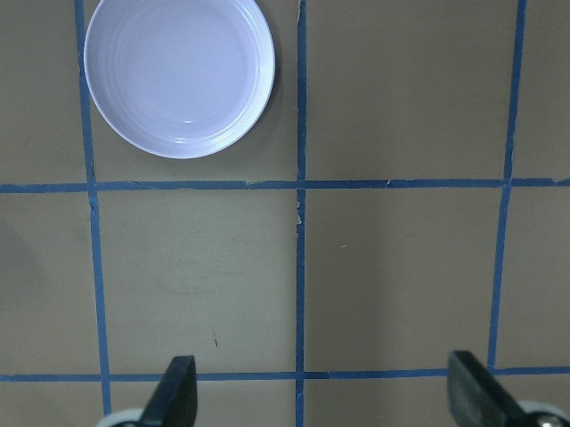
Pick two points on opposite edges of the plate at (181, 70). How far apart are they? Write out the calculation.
Real span ≈ 19.7 cm
Edge pixels: (86, 79), (272, 79)
Span in pixels = 272 − 86 = 186 px
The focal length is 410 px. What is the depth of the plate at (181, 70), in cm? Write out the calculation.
Depth = focal length × real span ÷ span in pixels = 410 × 19.7 ÷ 186 = 43.4 cm
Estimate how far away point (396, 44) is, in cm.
46.1
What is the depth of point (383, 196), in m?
0.486
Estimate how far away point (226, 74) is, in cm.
45.9
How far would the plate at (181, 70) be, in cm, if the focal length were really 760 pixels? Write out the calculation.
Depth = focal length × real span ÷ span in pixels = 760 × 19.7 ÷ 186 = 80.5 cm
